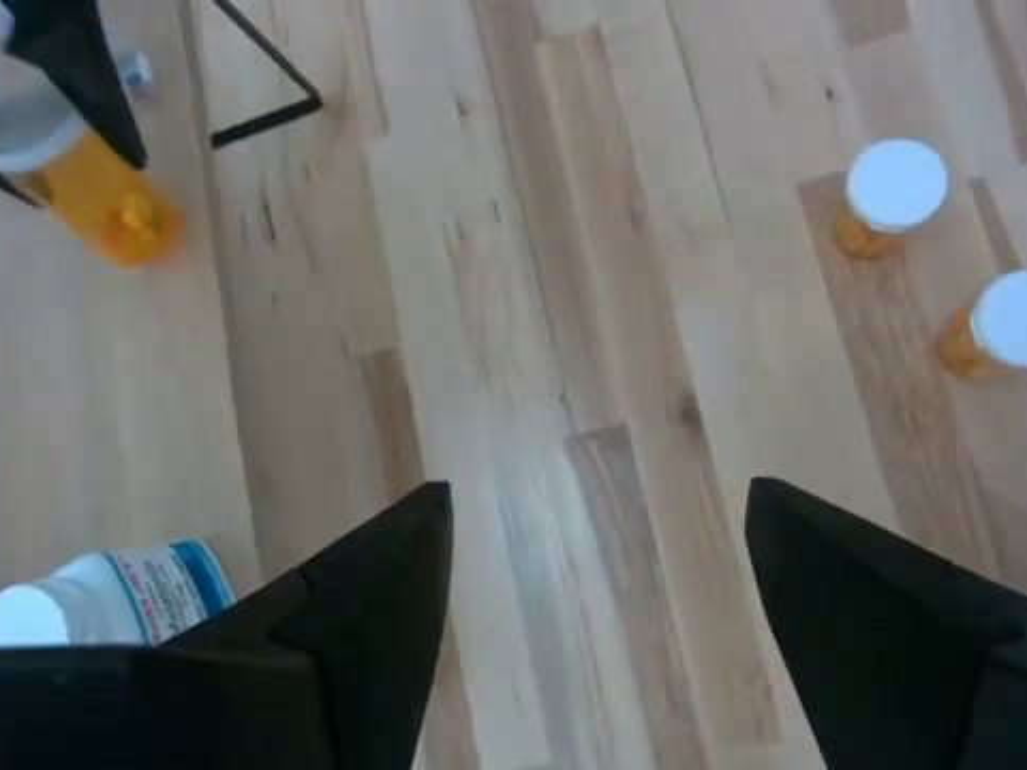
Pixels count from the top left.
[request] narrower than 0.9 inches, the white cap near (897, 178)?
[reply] no
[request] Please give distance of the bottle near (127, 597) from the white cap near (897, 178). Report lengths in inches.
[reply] 14.9 inches
